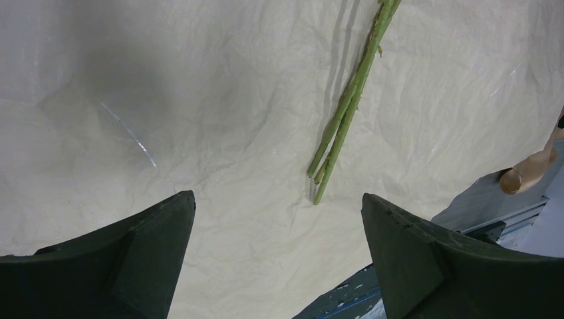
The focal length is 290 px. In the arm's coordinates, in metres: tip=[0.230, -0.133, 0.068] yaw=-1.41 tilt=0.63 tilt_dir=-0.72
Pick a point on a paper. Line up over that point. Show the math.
Paper: at (169, 96)
Spot straight below the gripper: (234, 151)
Offset right in the picture ≈ -0.036 m
Offset up in the picture ≈ 0.043 m
Picture right, in the arm's axes = (cos(yaw), sin(yaw)) = (cos(-1.41), sin(-1.41)) = (0.160, -0.987)
Picture up, in the arm's axes = (-sin(yaw), cos(yaw)) = (0.987, 0.160)
Move = offset right × picture right + offset up × picture up = -0.036 × (0.160, -0.987) + 0.043 × (0.987, 0.160) = (0.037, 0.042) m
Target = tip + move = (0.230, -0.133) + (0.037, 0.042) = (0.267, -0.091) m
Distance to move = √(0.037² + 0.042²) = 0.056 m
Already lined up (within 0.02 m)? 0.056 ≥ 0.02, so no
